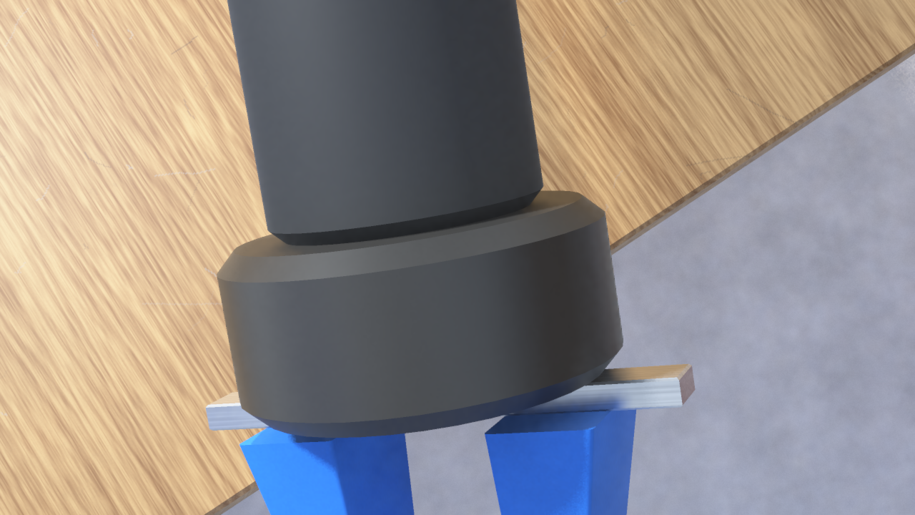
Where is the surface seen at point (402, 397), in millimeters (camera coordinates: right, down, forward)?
(-10, 25, 249)

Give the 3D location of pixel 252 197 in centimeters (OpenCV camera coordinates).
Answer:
(-8.9, -2.6, 59.1)

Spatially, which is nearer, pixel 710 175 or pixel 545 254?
pixel 545 254

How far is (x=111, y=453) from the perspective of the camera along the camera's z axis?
0.57 meters

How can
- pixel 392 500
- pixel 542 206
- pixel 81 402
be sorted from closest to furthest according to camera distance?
pixel 542 206 < pixel 392 500 < pixel 81 402

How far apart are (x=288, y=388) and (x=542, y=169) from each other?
0.35m

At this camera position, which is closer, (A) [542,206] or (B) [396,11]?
(B) [396,11]

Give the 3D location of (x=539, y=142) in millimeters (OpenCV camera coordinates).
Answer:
(36, -50, 594)

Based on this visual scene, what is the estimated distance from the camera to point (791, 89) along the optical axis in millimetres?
596

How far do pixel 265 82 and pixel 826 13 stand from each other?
400mm

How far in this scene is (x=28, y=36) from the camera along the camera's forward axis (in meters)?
0.60

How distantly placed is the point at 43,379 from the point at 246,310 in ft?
1.14

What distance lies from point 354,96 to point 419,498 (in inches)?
42.02

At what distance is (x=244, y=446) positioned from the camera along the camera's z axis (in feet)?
0.95

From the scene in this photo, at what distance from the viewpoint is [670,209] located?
590mm

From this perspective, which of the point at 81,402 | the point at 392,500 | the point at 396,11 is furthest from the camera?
the point at 81,402

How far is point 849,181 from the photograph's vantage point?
52.38 inches

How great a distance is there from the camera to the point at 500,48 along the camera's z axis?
264 mm

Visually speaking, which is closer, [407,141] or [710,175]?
[407,141]

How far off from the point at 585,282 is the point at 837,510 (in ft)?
3.60

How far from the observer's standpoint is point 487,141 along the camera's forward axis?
10.26 inches

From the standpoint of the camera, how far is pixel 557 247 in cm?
25.6

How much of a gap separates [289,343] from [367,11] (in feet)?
0.21
